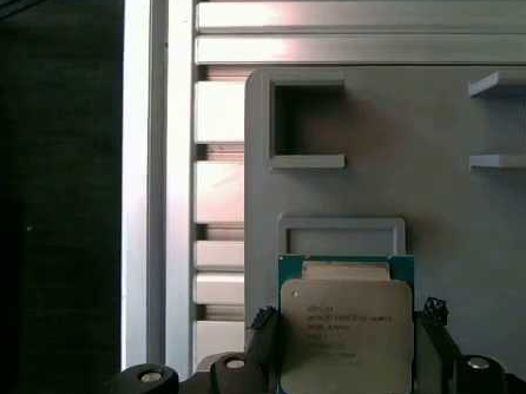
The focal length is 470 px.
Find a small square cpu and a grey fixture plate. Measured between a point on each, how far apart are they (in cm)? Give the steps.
Small square cpu: at (347, 307), depth ≈ 15.2 cm
Grey fixture plate: at (407, 125), depth ≈ 22.4 cm
Offset in the image plane ≈ 7.0 cm
Depth offset = 22.4 − 15.2 = 7.2 cm
Total distance = √(offset in the image plane² + depth offset²) = √(7.0² + 7.2²) = 10.0 cm
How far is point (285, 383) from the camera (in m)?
0.151
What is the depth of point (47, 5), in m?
1.097
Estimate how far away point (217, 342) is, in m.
0.230
